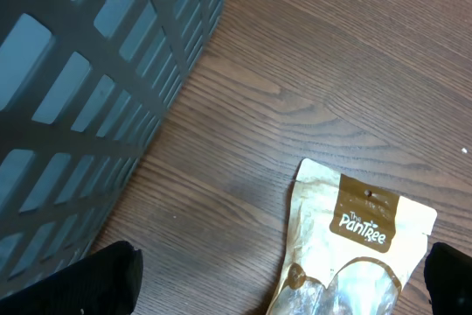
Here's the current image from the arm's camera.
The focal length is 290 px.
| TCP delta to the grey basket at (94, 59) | left by 7.1 cm, up by 5.8 cm and forward by 4.8 cm |
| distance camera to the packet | 27.7 cm |
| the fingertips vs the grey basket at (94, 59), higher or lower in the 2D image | lower |
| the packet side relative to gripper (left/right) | right |
